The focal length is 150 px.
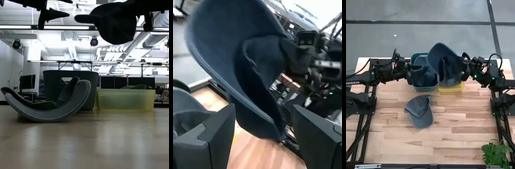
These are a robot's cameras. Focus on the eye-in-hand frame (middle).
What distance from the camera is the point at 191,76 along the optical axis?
220.1 cm

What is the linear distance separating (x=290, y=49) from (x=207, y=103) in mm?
445

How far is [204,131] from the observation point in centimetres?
6.4

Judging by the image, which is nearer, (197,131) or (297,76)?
(197,131)

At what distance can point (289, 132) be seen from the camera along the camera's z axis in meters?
0.72

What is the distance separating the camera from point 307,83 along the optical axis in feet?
1.15

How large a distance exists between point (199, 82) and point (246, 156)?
0.36 m

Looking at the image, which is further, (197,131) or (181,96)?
(181,96)

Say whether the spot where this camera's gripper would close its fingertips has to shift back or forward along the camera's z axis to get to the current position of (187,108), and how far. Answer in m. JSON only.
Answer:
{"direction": "forward", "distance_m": 0.325}

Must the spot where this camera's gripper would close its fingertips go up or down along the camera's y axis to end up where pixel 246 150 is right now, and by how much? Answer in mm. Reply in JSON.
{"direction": "down", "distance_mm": 210}

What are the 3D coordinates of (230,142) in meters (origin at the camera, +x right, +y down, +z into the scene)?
(-0.016, 0.034, 0.088)

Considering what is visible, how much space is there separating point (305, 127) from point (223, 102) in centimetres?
61.3

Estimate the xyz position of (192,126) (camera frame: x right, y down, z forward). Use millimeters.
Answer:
(-188, 121, 434)

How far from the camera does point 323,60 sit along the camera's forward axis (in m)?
0.31

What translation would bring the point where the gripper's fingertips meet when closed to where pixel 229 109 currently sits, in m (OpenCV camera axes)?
(-0.024, -0.005, -0.017)

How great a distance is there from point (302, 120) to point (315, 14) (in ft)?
15.09

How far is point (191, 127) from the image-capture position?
432 millimetres

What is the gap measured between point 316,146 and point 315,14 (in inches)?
181.78

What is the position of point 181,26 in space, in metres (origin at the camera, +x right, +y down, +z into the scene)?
(-1.855, -1.429, 3.644)

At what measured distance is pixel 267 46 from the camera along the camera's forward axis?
0.842ft

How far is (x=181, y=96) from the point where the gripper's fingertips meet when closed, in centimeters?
40.3

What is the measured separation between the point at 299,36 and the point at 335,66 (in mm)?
113

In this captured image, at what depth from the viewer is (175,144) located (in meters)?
0.03

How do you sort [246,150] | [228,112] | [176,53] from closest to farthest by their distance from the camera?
[228,112], [246,150], [176,53]

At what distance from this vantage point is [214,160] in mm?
60

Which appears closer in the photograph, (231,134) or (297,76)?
(231,134)

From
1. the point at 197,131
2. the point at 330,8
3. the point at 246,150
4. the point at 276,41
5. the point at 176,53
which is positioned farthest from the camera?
the point at 330,8
